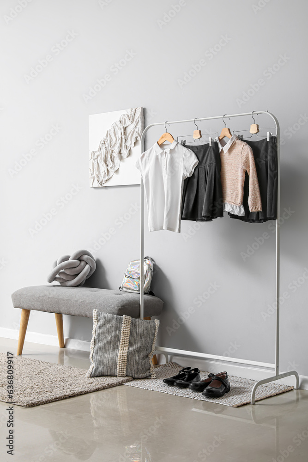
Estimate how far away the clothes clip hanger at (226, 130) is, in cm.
275.0
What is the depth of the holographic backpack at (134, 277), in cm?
327.9
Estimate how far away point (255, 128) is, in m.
2.803
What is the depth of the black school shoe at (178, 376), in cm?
274.6
